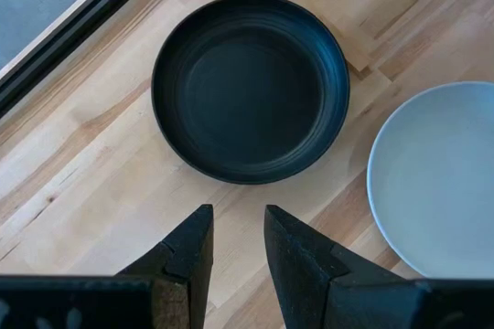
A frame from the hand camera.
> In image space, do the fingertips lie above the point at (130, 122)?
no
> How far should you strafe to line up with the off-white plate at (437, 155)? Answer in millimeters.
right by 216 mm
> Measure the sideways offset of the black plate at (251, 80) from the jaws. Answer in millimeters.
right by 27 mm
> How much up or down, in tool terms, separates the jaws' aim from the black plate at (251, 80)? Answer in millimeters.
up by 34 mm
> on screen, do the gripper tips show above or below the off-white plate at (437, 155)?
below
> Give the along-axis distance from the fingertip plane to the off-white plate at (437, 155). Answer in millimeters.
roughly 190 mm
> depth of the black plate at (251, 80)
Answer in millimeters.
roughly 317 mm
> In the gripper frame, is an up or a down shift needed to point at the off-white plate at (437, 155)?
down
